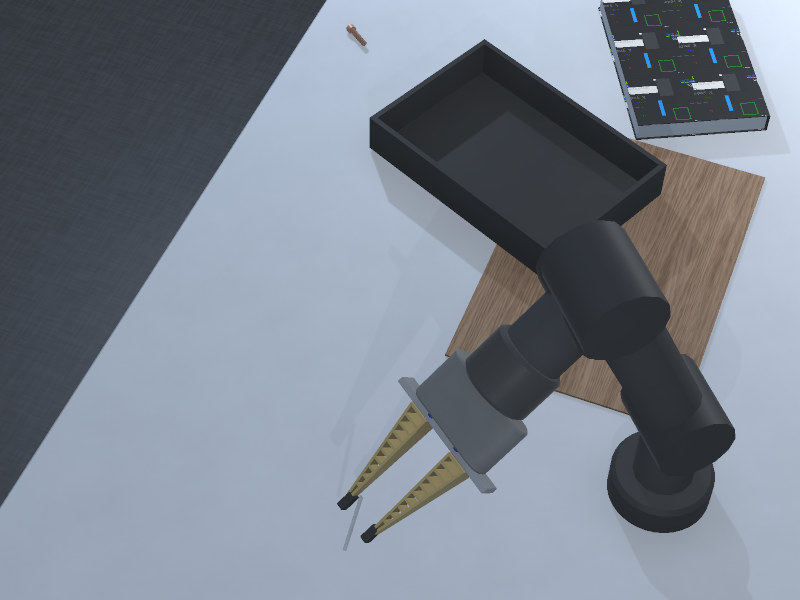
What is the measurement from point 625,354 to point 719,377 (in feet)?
1.224

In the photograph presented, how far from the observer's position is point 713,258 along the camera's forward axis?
1.684m

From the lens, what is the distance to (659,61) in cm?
182.9

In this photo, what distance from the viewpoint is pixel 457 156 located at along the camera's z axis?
1.759m

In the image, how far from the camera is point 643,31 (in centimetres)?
185.8

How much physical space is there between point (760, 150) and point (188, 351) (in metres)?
0.632

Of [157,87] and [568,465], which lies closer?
[568,465]

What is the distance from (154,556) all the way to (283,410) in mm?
185

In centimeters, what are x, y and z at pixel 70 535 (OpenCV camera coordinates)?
(-28.4, 20.3, 147.8)

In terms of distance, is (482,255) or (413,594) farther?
(482,255)

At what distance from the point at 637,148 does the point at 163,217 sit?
3.651 feet

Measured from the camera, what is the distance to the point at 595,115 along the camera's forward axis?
1808mm

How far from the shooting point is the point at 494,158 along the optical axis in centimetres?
175.8

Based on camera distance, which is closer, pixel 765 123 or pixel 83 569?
pixel 83 569

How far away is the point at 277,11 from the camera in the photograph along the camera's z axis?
2948mm

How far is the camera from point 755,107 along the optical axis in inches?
70.43

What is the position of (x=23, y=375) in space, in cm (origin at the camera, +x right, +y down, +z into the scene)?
(-53.9, 10.8, 245.8)
